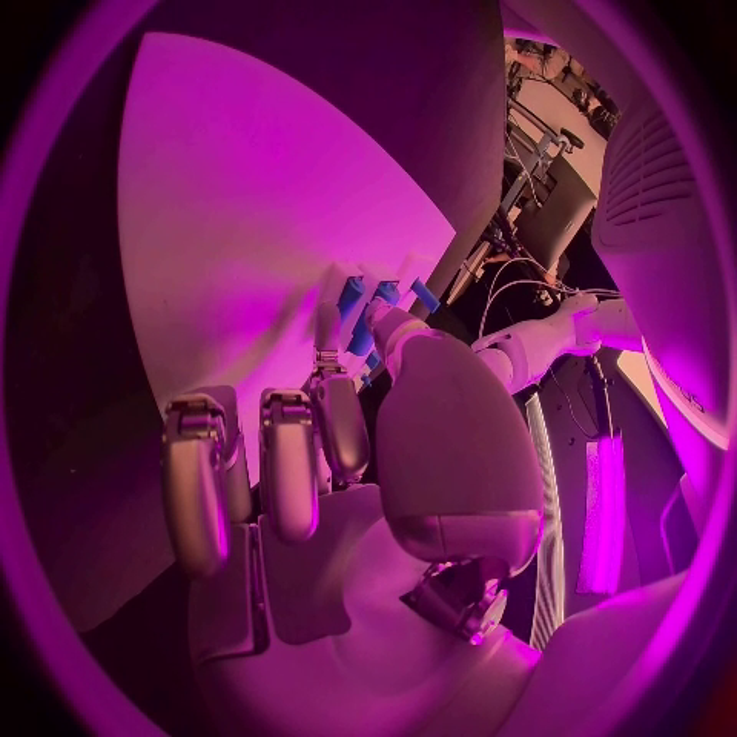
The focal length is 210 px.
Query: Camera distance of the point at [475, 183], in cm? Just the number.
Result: 23.9
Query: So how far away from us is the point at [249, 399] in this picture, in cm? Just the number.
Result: 14.6
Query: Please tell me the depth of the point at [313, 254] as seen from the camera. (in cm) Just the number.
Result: 10.9
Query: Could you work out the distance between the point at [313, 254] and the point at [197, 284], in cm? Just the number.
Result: 6.4
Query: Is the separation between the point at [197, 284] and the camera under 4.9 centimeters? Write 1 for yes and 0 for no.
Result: 0
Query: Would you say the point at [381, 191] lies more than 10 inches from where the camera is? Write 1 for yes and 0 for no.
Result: 0
